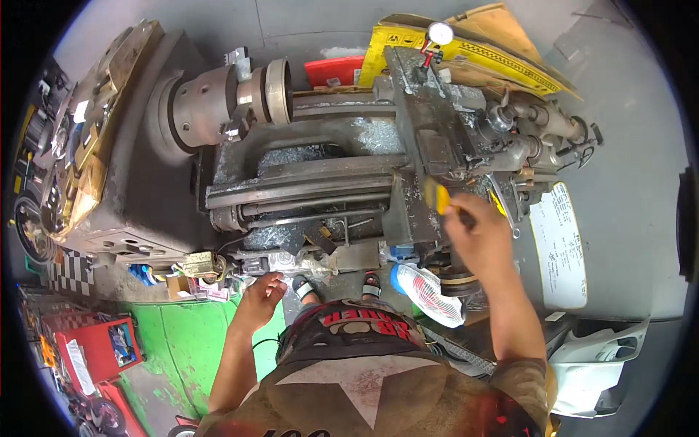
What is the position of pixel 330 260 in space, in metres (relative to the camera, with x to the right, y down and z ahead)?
(-0.118, 0.193, 1.153)

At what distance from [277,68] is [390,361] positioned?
1.536 ft

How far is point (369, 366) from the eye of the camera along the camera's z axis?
9.26 inches

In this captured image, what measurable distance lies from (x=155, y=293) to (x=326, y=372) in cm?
173.4

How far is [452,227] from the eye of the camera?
28.6cm

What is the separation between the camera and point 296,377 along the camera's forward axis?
21.1cm

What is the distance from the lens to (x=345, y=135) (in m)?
0.691

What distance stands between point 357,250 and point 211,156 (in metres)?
0.749

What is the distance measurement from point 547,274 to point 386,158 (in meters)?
1.031

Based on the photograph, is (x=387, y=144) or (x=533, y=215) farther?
(x=533, y=215)

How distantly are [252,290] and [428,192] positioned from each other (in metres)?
0.390

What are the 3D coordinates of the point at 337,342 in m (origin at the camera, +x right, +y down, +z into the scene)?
(-0.023, 0.176, 0.298)

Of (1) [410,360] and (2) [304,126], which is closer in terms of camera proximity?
(1) [410,360]

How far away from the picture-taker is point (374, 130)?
2.022 ft

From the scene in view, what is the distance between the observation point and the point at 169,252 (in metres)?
0.375

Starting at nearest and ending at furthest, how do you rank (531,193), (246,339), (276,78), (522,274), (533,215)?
(276,78) < (246,339) < (531,193) < (533,215) < (522,274)

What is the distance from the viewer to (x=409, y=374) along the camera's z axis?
0.208 meters

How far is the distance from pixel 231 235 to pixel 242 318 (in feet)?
1.175

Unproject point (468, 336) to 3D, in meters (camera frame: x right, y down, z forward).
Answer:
(0.525, 0.512, 0.824)

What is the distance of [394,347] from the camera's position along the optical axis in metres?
0.275

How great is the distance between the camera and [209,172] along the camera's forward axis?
1.681ft

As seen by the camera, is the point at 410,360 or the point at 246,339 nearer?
the point at 410,360

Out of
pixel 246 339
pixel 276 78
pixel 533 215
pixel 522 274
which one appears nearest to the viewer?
pixel 276 78
